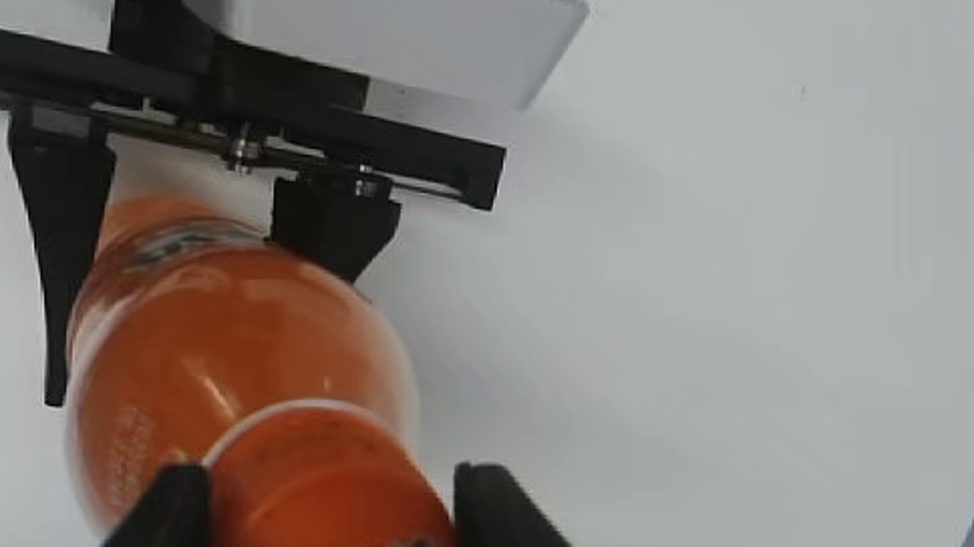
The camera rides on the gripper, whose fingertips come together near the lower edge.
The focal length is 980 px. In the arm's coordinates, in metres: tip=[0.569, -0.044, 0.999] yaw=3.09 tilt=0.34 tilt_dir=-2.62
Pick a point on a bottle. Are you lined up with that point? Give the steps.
Bottle: pixel (222, 350)
Going straight down, the gripper lands at: (335, 545)
Error right in the picture ≈ -0.007 m
Error up in the picture ≈ 0.018 m
Picture right, in the arm's axes = (cos(yaw), sin(yaw)) = (cos(3.09), sin(3.09)) = (-0.999, 0.052)
Picture up, in the arm's axes = (-sin(yaw), cos(yaw)) = (-0.052, -0.999)
Move = error right · picture right + error up · picture up = -0.007 · (-0.999, 0.052) + 0.018 · (-0.052, -0.999) = (0.006, -0.018) m
Target = tip + move = (0.569, -0.044) + (0.006, -0.018) = (0.575, -0.062) m
Length of the move = √(0.006² + (-0.018)²) = 0.019 m
Lined up (within 0.02 m)? 0.019 < 0.02, so yes
